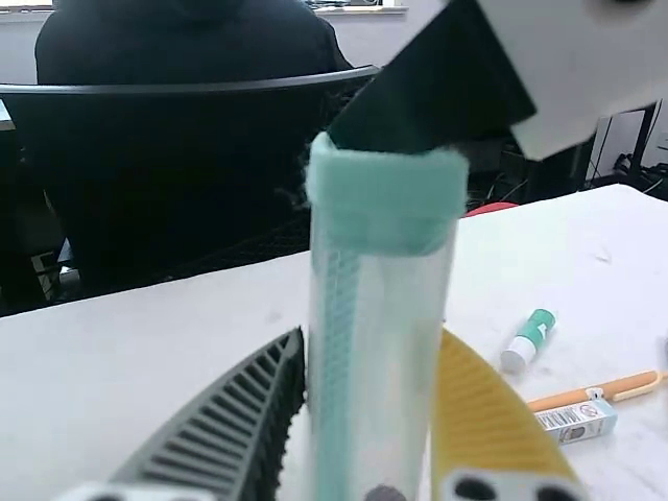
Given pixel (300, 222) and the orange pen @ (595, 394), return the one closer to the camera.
orange pen @ (595, 394)

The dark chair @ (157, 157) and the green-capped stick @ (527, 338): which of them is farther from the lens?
dark chair

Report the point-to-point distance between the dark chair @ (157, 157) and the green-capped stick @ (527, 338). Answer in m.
0.483

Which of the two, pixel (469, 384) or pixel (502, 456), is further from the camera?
pixel (469, 384)

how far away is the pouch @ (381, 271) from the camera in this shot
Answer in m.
0.101

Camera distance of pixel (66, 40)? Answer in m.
0.619

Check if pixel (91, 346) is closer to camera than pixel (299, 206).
yes

